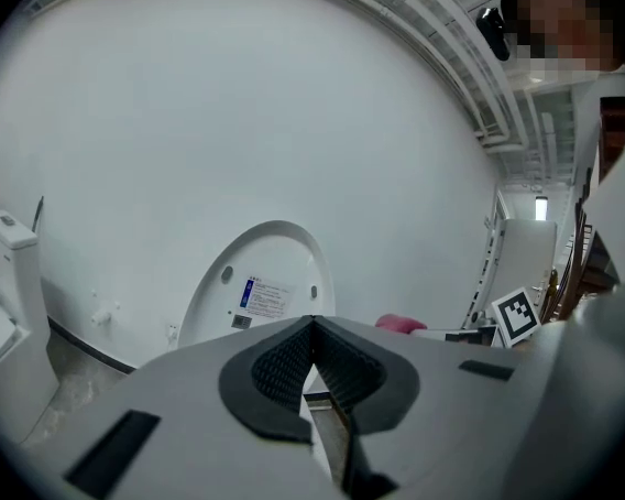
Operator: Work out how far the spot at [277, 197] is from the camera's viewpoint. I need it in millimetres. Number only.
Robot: 585
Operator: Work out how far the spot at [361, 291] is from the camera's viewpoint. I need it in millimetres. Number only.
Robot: 790
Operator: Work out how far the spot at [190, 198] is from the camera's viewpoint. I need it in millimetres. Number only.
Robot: 483
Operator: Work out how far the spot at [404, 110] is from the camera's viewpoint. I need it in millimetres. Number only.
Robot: 712
